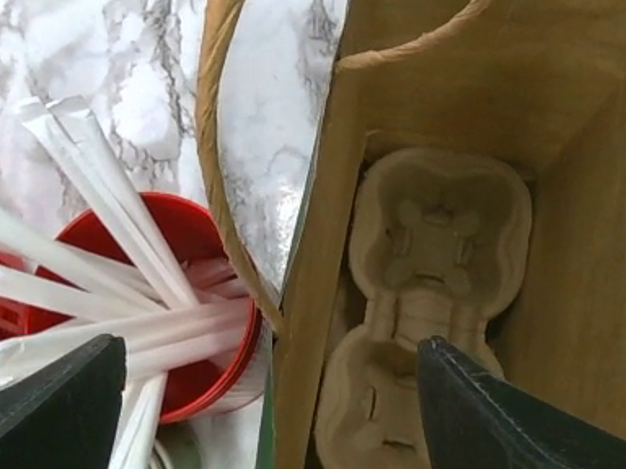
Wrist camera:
Which has the larger distance to the camera, pixel 168,333 or pixel 369,337?
Answer:
pixel 369,337
As seen in the photo, which lies farther from the camera: pixel 356,297 or pixel 577,192?
Answer:
pixel 356,297
What depth would a depth sensor at the camera report for pixel 515,163, in millimeters? Number only.
Answer:
387
Need depth of pixel 542,188 from the camera. Use millimeters. Number only.
Answer:
382
Given 900 mm, is pixel 408,245 nearer the camera than that? Answer yes or no.
Answer:
yes
Estimate the real-world distance between pixel 542,188 and pixel 369,337. Use millimeters. Number only.
Answer:
135
